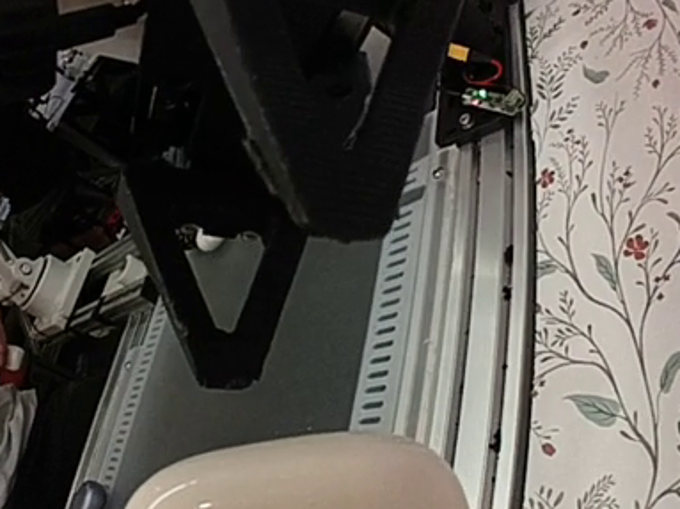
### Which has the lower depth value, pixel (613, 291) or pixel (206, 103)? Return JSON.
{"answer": "pixel (206, 103)"}

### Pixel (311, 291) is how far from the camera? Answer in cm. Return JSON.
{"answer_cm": 51.4}

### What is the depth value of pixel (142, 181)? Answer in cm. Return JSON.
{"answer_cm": 17.9}

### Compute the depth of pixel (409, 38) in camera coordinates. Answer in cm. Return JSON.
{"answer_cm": 10.9}

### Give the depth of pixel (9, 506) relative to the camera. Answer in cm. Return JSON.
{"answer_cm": 85.5}

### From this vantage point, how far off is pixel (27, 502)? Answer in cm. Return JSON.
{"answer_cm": 82.9}

